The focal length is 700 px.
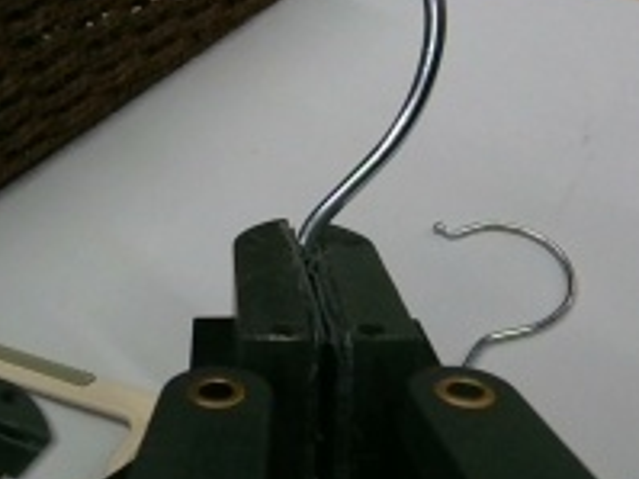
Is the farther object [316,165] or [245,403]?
[316,165]

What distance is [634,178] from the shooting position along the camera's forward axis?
10.56 inches

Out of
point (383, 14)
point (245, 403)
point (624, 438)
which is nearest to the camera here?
point (245, 403)

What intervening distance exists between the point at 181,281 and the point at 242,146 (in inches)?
2.94

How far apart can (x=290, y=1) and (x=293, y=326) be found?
321 mm

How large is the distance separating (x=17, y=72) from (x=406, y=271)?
174 millimetres

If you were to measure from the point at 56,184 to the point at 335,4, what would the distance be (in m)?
0.172

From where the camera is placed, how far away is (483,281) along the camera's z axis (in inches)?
9.58

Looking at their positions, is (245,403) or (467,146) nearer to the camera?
(245,403)

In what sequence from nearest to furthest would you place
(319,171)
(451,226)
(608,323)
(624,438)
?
(624,438) < (608,323) < (451,226) < (319,171)

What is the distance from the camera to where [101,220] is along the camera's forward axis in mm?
279

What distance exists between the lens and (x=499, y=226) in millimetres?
259

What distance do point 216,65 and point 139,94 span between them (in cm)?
4.1

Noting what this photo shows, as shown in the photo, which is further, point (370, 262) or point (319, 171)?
point (319, 171)

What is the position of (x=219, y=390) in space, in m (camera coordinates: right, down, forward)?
(-0.011, 0.016, 0.073)

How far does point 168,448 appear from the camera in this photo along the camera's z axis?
0.062m

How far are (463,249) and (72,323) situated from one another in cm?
14.3

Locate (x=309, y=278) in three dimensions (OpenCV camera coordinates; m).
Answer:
(-0.002, 0.005, 0.096)

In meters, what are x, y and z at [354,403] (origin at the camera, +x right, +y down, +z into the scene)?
(0.004, 0.018, 0.080)

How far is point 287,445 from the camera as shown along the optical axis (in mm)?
81

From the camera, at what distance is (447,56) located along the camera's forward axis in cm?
32.8

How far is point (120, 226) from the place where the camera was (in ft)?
0.907

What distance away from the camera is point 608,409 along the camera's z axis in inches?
8.28
